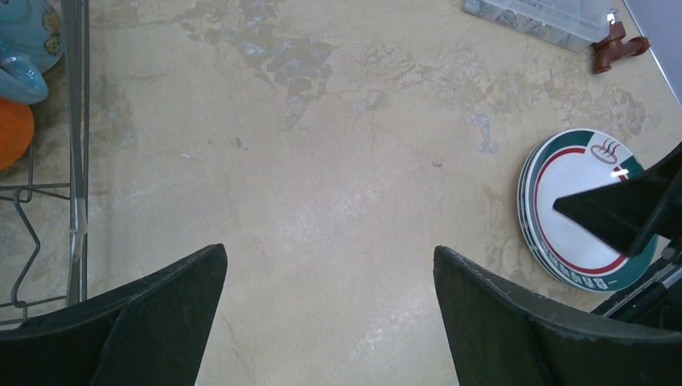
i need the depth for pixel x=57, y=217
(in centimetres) Approx. 31.4 centimetres.
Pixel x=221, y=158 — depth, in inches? Approx. 14.1 inches.
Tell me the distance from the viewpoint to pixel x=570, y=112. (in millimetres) Approx. 480 millimetres.
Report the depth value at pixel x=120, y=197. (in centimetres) Approx. 32.9 centimetres.
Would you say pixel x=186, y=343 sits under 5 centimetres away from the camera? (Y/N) N.
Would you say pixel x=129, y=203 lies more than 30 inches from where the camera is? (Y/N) N.
